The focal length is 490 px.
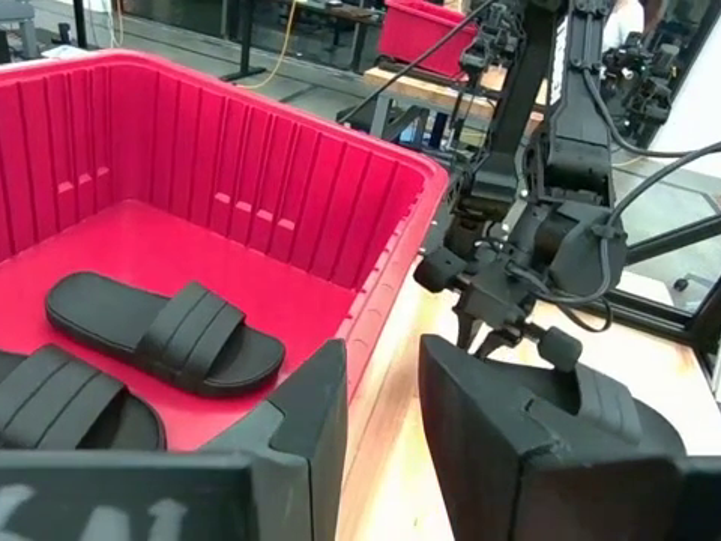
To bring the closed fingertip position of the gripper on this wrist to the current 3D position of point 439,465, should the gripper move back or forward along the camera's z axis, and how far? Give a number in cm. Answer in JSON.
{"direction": "back", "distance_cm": 2.0}

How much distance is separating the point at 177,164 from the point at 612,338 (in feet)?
2.201

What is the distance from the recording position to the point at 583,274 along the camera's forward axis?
0.435 metres

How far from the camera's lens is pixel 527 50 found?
0.601 meters

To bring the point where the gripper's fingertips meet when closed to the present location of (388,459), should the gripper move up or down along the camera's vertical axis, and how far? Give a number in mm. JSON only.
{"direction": "down", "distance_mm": 160}

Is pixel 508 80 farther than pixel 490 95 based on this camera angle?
No

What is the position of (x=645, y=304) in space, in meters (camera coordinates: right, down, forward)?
(0.450, 0.054, 0.781)

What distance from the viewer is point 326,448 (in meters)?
0.064

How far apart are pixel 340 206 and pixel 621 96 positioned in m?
1.896

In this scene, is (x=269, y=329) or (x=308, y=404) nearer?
(x=308, y=404)

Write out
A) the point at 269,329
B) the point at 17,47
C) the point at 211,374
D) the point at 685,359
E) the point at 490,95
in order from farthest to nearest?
the point at 17,47 > the point at 490,95 > the point at 685,359 > the point at 269,329 > the point at 211,374

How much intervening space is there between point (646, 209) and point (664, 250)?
149.91 inches

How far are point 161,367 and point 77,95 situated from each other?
34.4 centimetres

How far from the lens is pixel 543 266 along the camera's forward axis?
1.593 ft

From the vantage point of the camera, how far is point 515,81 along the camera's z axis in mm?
624

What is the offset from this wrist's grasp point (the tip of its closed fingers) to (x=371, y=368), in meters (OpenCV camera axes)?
(0.006, 0.094, 0.454)

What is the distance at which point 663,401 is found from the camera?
2.035 feet

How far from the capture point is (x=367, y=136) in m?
0.587

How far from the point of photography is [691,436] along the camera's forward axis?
1.892 feet

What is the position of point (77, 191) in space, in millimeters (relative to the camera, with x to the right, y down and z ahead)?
(-357, -100, 598)

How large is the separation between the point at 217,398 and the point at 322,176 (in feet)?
0.982

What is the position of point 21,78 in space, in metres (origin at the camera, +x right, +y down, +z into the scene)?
(-0.343, -0.194, 0.477)

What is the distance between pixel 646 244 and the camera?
2.305 feet

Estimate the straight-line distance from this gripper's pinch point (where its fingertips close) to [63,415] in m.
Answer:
0.339

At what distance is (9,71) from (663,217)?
4.402 m

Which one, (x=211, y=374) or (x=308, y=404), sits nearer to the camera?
(x=308, y=404)

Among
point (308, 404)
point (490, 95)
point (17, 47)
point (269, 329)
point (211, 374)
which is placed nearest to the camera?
point (308, 404)
